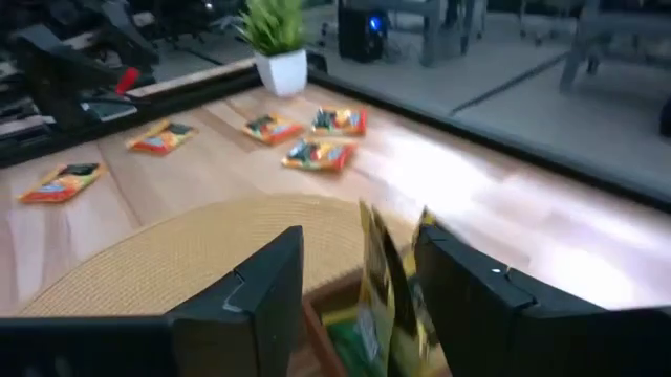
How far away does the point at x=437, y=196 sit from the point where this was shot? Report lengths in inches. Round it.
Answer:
14 in
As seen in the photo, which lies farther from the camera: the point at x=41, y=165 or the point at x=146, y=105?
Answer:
the point at x=146, y=105
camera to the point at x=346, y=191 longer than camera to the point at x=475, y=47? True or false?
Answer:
false
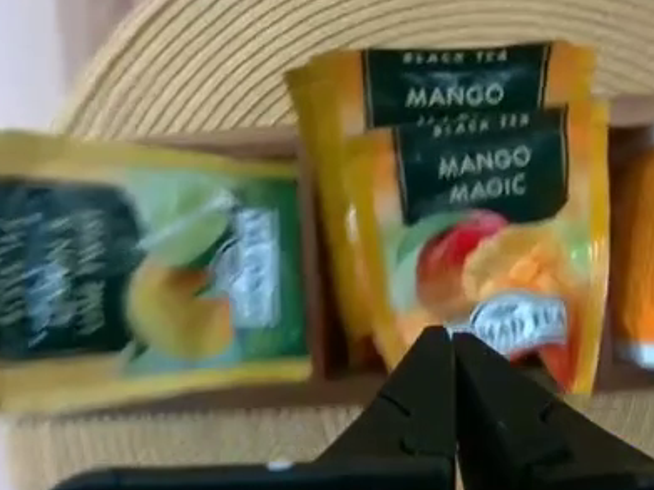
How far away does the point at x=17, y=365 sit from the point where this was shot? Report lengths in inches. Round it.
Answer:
5 in
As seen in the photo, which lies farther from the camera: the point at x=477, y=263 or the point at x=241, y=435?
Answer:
the point at x=241, y=435
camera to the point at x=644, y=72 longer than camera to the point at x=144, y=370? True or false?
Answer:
true
